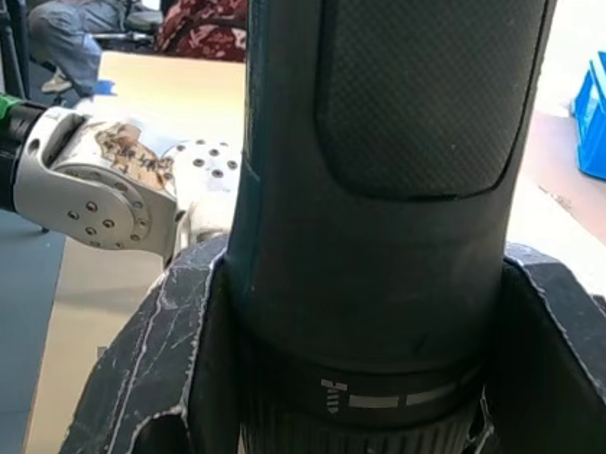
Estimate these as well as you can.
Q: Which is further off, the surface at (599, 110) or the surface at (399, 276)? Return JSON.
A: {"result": "surface at (599, 110)"}
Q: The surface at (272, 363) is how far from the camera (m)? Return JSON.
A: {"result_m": 0.076}
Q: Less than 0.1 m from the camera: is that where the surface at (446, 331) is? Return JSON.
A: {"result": true}
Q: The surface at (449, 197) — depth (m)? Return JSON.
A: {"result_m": 0.062}
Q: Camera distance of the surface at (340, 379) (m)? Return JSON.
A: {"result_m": 0.073}
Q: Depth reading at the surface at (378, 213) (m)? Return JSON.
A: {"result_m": 0.063}
